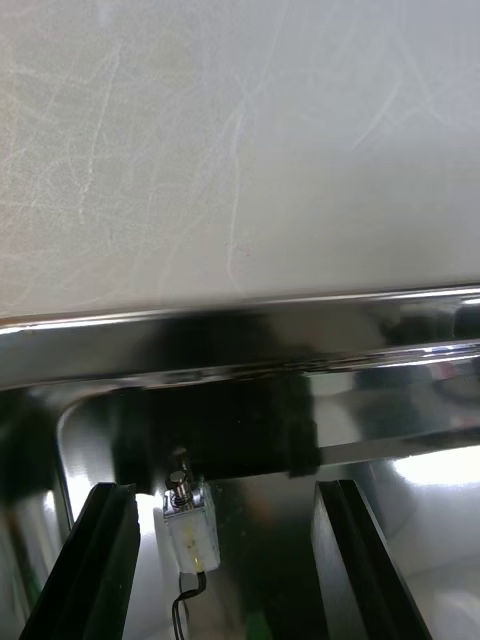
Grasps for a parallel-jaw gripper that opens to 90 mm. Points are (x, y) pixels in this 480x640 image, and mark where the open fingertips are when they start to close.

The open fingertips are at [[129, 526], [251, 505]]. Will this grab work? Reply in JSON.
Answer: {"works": true}

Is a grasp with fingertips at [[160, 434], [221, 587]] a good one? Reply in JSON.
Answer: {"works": true}

